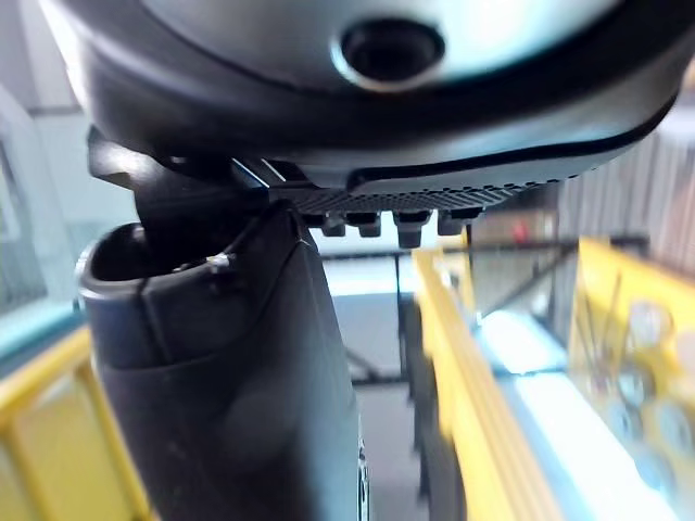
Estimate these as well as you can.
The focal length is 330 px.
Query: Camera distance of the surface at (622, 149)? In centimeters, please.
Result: 6.4 centimeters
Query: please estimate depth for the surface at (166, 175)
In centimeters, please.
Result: 6.5 centimeters
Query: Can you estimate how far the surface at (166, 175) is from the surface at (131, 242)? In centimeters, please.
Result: 1.5 centimeters
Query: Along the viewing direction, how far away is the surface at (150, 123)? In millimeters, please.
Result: 54 millimeters
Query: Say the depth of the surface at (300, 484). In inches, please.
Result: 2.7 inches
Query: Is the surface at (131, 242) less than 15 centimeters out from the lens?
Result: yes
